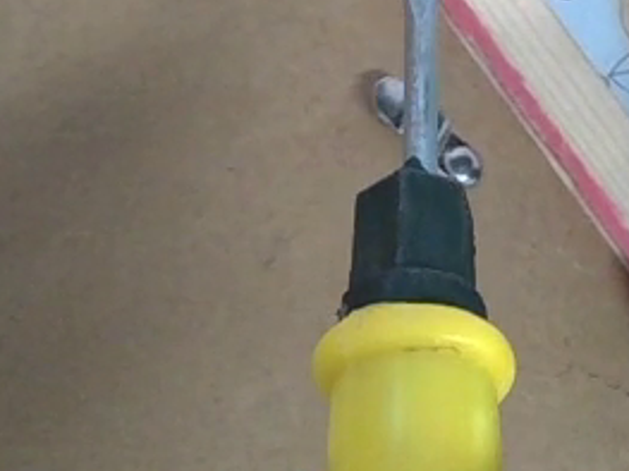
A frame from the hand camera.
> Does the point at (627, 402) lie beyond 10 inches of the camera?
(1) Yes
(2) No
2
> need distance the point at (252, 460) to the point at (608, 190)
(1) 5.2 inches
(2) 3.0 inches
2
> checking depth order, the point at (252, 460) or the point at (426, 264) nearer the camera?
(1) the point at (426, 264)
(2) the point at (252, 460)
1
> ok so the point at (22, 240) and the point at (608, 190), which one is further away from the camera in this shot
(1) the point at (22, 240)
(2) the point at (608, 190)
2
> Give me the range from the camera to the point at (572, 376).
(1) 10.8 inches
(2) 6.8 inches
2
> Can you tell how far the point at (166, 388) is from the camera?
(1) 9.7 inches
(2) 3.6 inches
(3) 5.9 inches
3
